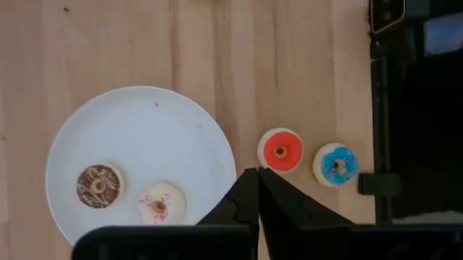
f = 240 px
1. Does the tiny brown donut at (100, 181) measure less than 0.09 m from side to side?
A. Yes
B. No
A
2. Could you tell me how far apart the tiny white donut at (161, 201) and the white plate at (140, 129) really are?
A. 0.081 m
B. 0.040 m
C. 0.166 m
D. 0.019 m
A
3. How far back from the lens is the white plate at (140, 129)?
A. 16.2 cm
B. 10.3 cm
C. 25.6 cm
C
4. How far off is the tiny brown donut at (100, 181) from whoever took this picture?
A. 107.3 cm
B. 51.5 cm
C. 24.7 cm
C
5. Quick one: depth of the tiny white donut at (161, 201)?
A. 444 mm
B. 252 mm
B
